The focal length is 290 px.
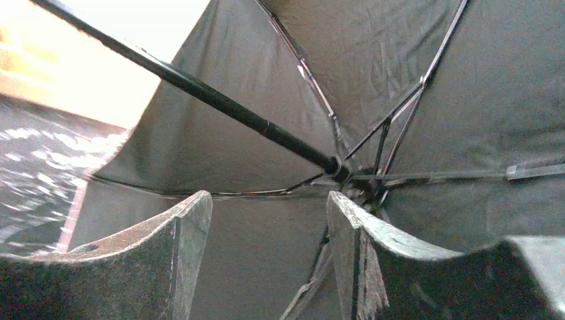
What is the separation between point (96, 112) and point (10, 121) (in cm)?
14.7

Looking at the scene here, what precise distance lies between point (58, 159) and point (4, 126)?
77 mm

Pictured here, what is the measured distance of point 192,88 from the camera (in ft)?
0.550

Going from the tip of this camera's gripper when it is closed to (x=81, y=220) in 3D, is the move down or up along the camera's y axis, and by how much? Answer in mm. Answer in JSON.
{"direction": "down", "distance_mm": 71}

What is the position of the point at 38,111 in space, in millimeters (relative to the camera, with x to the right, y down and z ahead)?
(-401, -84, 468)

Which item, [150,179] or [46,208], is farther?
[150,179]

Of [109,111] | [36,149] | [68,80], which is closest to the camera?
[36,149]

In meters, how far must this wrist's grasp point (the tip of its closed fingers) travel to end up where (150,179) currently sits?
0.410

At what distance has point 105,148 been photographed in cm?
55.2

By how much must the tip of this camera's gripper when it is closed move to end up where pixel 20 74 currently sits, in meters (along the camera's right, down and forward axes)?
(-0.389, -0.151, 0.282)

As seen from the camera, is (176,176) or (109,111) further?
(109,111)

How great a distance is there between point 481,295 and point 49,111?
2.053 feet

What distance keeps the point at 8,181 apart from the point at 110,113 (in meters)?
0.240

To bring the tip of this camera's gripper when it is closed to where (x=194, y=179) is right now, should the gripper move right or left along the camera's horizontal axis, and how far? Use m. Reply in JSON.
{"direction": "left", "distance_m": 0.134}

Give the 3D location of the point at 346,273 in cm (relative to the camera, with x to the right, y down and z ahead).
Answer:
(2.4, 4.1, 10.7)

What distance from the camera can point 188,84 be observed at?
0.165 m

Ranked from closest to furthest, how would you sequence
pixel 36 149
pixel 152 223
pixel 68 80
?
pixel 152 223 → pixel 36 149 → pixel 68 80

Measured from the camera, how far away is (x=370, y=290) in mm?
80

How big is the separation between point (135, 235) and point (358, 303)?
0.073m

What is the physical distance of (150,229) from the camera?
9.2 centimetres

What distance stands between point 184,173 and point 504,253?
0.469 metres

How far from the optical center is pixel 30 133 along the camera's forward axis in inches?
17.29

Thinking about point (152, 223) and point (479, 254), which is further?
point (152, 223)

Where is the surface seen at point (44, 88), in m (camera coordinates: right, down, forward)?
(-0.393, -0.123, 0.471)

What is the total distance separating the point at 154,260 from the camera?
8.2 centimetres

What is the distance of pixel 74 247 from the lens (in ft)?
1.353

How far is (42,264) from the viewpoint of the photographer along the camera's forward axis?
4.3 cm
